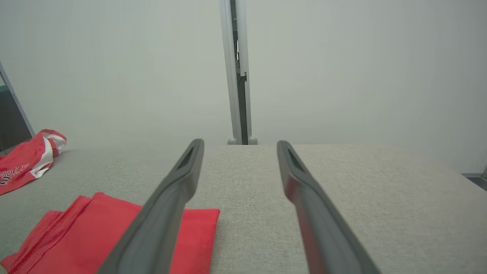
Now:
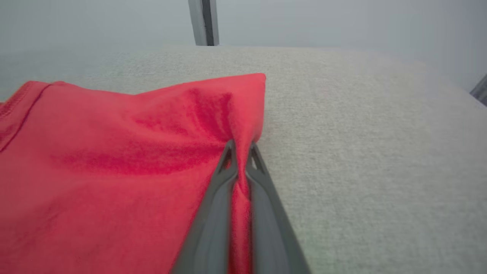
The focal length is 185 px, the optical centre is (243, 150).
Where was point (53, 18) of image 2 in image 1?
[133, 120]
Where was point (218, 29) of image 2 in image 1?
[253, 127]
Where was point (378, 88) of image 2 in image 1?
[385, 179]
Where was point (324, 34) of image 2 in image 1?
[336, 126]
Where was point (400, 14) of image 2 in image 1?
[396, 109]
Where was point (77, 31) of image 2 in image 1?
[149, 128]
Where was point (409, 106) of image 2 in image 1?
[409, 192]
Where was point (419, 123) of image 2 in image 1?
[418, 205]
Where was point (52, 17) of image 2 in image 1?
[132, 119]
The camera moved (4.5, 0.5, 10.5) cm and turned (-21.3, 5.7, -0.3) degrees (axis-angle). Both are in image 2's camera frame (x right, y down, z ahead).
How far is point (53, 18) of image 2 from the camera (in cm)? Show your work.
In image 1: (133, 120)
Lens distortion: too large to triangulate
Estimated depth ~ 52.5 cm
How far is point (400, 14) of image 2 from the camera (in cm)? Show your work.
In image 1: (396, 109)
Lens distortion: too large to triangulate
Estimated depth ~ 48.9 cm
